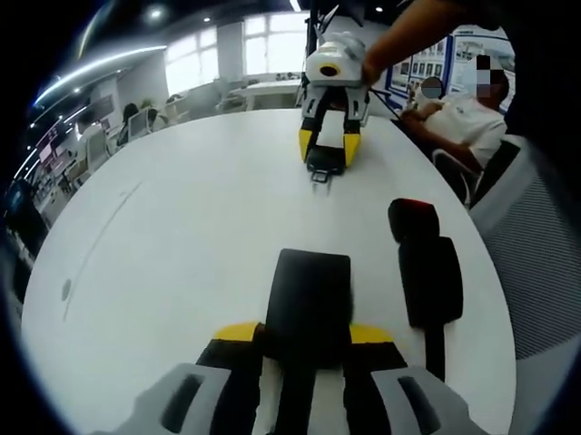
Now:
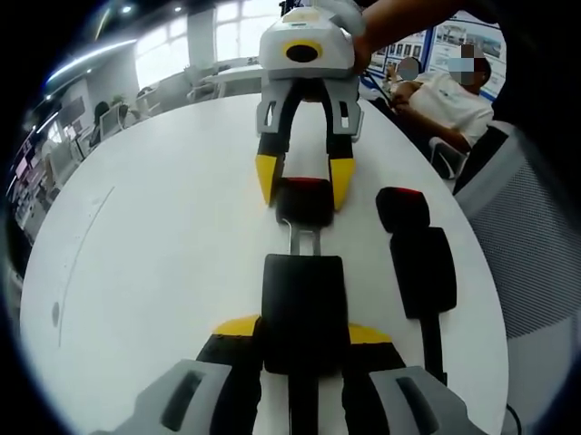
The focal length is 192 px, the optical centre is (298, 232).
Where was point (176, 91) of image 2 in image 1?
[205, 100]
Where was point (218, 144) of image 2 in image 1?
[243, 153]
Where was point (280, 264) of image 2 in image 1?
[292, 259]
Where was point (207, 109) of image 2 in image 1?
[235, 120]
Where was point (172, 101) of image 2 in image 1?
[201, 110]
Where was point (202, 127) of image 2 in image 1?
[230, 136]
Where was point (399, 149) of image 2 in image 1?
[417, 167]
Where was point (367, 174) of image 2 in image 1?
[383, 188]
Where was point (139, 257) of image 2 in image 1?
[158, 247]
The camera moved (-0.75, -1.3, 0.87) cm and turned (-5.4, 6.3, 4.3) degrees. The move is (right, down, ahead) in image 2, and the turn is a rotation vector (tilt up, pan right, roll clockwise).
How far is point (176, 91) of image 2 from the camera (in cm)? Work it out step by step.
In image 1: (205, 100)
Lens distortion: too large to triangulate
Estimated depth ≈ 157.2 cm
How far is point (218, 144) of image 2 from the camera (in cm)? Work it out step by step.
In image 1: (243, 153)
Lens distortion: too large to triangulate
Estimated depth ≈ 27.0 cm
